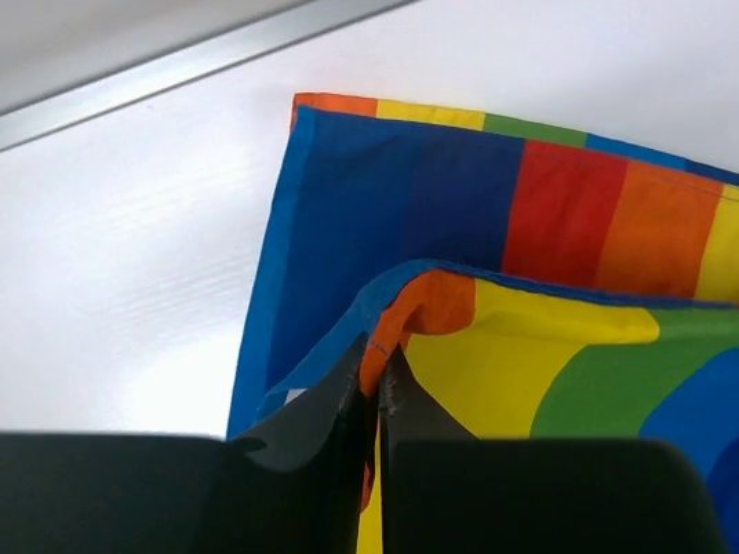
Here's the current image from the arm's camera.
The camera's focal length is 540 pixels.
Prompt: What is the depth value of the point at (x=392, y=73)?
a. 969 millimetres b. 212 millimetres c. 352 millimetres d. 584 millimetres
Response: c

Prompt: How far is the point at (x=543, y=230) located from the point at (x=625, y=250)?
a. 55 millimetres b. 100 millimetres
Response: a

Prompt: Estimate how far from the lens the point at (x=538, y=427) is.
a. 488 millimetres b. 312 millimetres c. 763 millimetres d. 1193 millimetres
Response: b

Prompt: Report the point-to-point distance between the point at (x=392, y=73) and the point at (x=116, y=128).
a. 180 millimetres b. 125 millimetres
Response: a

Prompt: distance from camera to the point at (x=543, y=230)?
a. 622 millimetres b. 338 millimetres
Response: b

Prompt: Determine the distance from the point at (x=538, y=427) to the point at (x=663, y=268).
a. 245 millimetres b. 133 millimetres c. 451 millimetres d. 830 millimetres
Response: b

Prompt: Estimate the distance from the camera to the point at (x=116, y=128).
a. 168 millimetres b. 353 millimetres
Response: b

